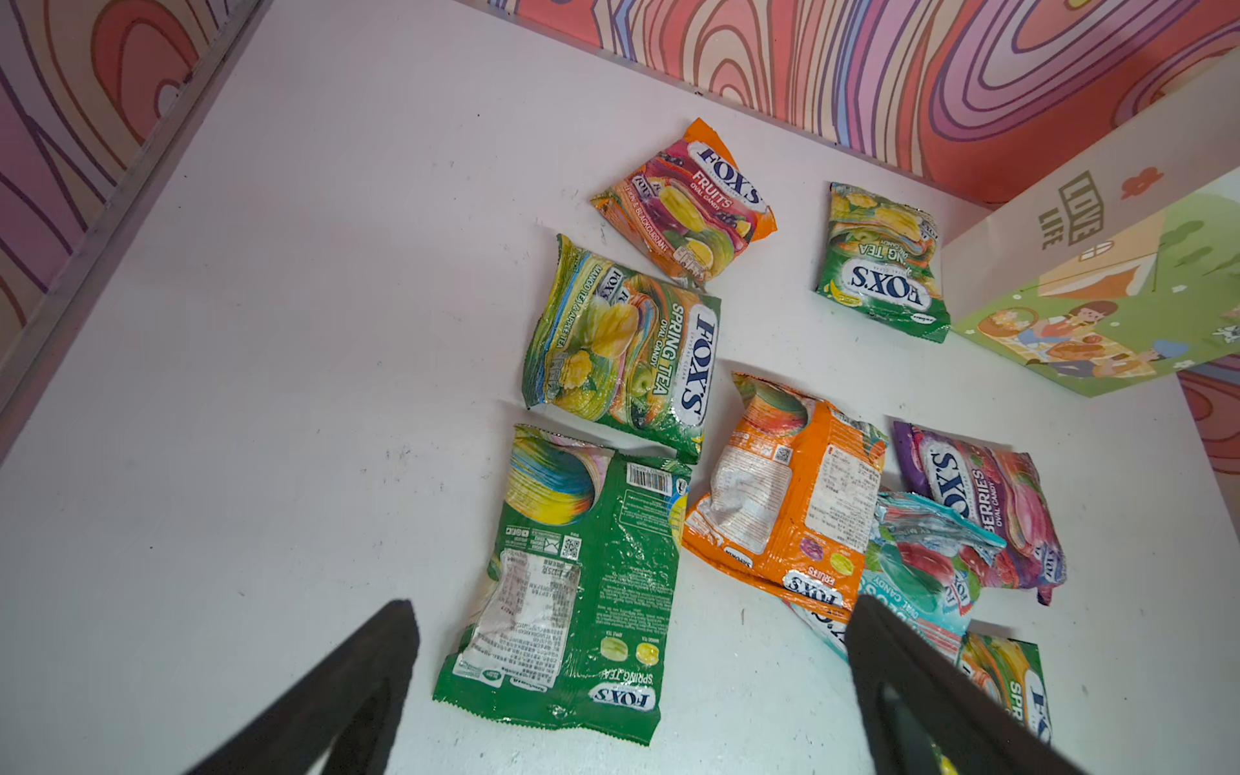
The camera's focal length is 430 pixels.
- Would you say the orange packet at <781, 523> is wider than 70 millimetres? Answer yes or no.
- yes
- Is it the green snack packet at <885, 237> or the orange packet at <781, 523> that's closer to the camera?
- the orange packet
